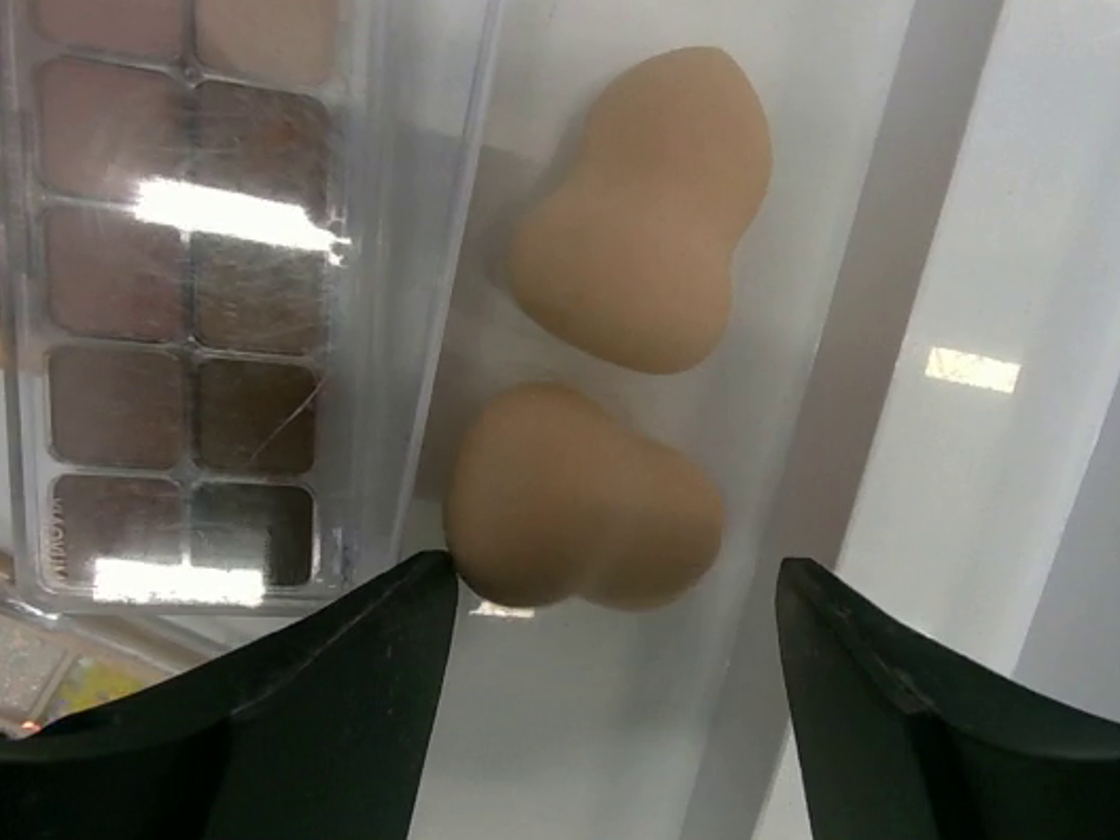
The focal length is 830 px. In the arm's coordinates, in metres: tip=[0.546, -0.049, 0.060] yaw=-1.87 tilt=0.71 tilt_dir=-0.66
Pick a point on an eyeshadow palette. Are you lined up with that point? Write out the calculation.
Eyeshadow palette: pixel (198, 138)
Going straight down, the gripper lands at: (614, 570)
Offset right in the image ~ -0.062 m
Offset up in the image ~ 0.071 m
Image right, in the arm's axes = (cos(yaw), sin(yaw)) = (cos(-1.87), sin(-1.87)) = (-0.295, -0.956)
Image up, in the arm's axes = (-sin(yaw), cos(yaw)) = (0.956, -0.295)
Move = offset right * image right + offset up * image up = -0.062 * (-0.295, -0.956) + 0.071 * (0.956, -0.295) = (0.086, 0.038) m
Goal = tip + move = (0.546, -0.049) + (0.086, 0.038) = (0.632, -0.011) m
Distance to move = sqrt(0.086**2 + 0.038**2) = 0.094 m
Lined up (within 0.02 m)? 0.094 >= 0.02, so no
